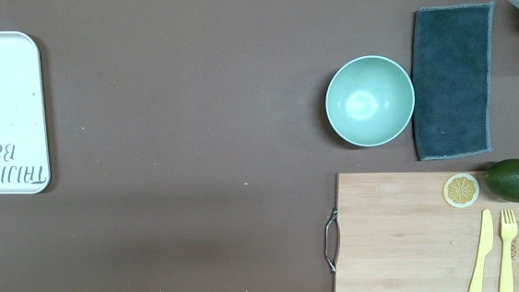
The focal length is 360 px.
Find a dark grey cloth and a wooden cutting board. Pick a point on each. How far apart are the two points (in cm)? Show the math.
Dark grey cloth: at (453, 79), depth ~ 57.1 cm
Wooden cutting board: at (397, 241), depth ~ 60.8 cm
Offset in the image plane ~ 27.7 cm
Depth offset = 60.8 - 57.1 = 3.7 cm
Total distance = sqrt(offset in the image plane**2 + depth offset**2) = sqrt(27.7**2 + 3.7**2) = 27.9 cm
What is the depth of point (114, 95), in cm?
59.2
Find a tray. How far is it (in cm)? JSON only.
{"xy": [0, 113], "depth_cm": 59.9}
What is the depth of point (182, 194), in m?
0.61
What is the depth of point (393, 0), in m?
0.56
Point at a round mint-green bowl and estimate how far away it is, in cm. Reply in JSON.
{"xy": [370, 100], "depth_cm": 57.1}
